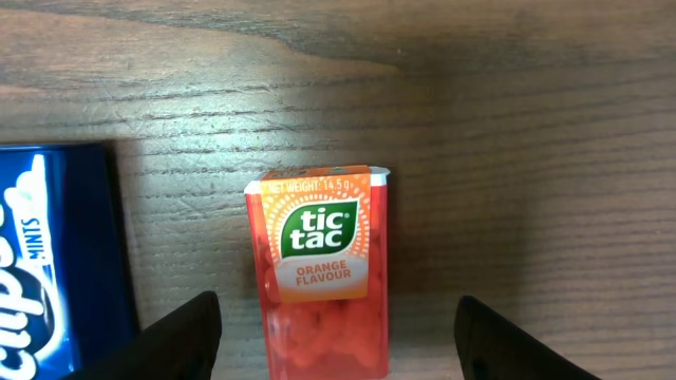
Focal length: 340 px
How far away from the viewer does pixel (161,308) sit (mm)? Around 115 mm.
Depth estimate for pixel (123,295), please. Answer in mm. Around 108 mm.
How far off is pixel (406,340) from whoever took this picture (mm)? Around 118 mm.
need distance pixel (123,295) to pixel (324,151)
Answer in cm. Around 7.8 cm.
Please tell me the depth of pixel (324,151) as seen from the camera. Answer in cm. Around 10.6 cm.
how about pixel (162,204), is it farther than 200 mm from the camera No.
